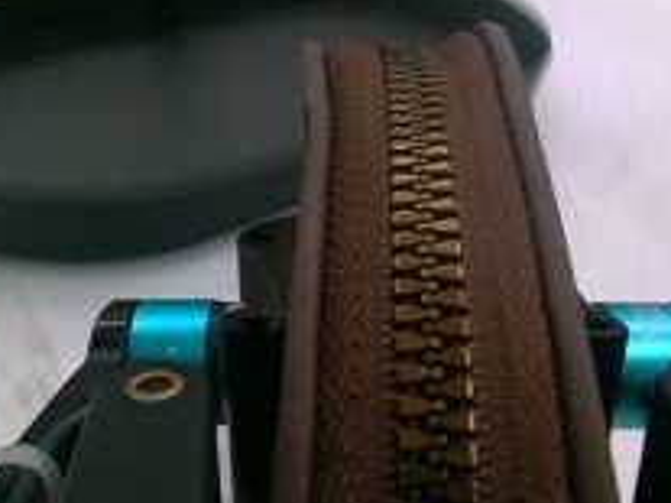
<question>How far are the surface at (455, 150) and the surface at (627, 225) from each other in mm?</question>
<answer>approx. 218 mm</answer>
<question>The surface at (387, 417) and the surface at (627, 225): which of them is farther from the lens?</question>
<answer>the surface at (627, 225)</answer>
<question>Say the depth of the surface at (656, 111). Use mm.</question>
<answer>approx. 367 mm</answer>
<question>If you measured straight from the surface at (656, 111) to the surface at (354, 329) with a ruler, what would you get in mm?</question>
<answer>approx. 344 mm</answer>
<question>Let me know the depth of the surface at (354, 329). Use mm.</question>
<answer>approx. 76 mm</answer>
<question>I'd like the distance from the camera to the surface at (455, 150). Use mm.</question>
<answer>approx. 90 mm</answer>
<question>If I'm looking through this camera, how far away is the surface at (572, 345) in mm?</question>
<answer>approx. 76 mm</answer>
